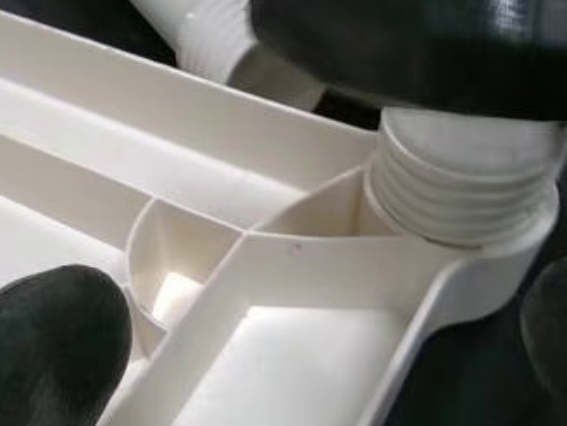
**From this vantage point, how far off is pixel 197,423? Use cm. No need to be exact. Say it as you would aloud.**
Seventeen centimetres

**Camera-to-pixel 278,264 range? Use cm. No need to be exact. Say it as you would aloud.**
Eighteen centimetres

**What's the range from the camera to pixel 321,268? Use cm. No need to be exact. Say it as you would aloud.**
Eighteen centimetres

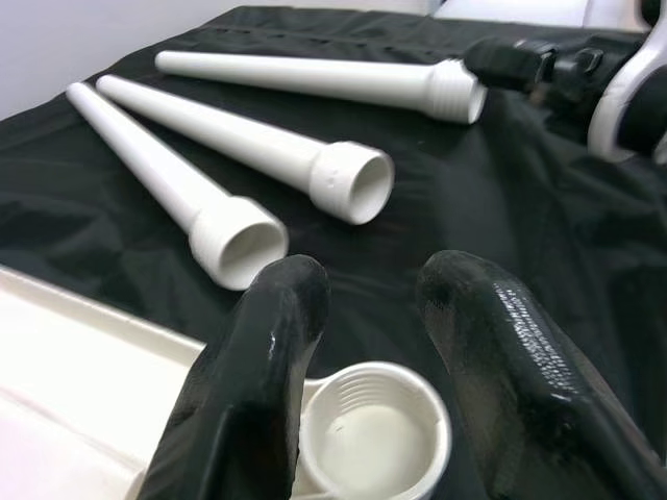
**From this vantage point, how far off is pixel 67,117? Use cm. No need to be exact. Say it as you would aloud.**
Forty-two centimetres

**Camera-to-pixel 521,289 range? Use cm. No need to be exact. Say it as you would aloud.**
Seven centimetres

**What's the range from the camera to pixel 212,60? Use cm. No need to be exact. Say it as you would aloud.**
Forty-four centimetres

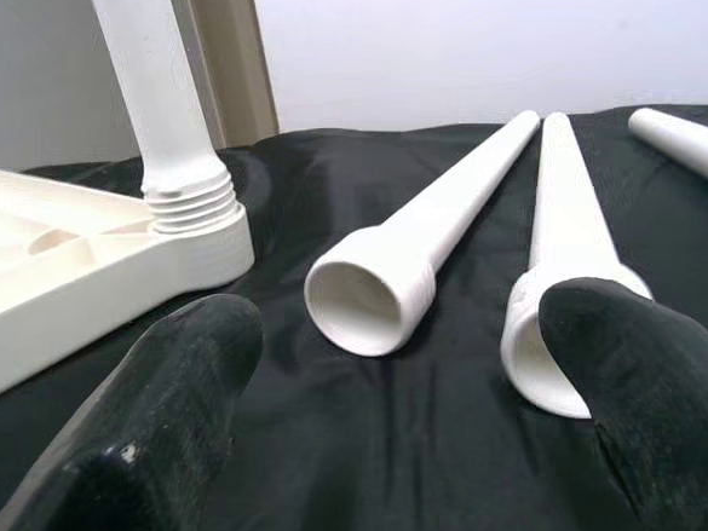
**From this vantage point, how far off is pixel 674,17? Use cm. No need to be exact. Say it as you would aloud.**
Forty-four centimetres

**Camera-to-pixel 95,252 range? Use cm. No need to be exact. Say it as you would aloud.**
Twenty-seven centimetres

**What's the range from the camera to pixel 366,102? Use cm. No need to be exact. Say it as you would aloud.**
Fifty-two centimetres

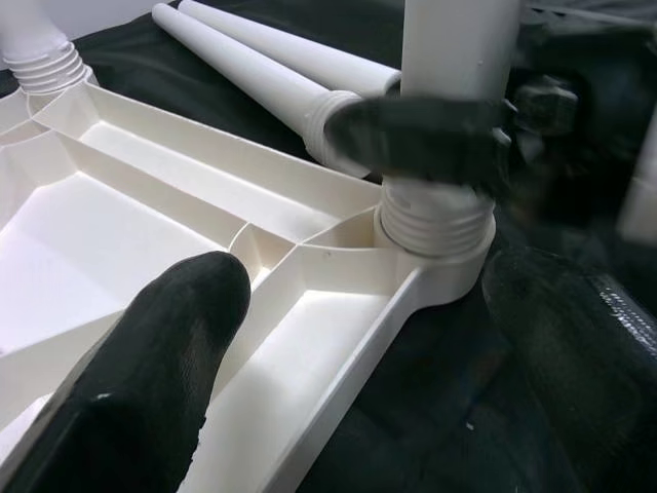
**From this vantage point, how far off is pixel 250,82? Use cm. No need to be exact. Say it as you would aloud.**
Thirty-two centimetres

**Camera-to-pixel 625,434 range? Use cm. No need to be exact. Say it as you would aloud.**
Six centimetres

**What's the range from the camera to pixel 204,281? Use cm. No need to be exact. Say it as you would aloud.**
Eight centimetres

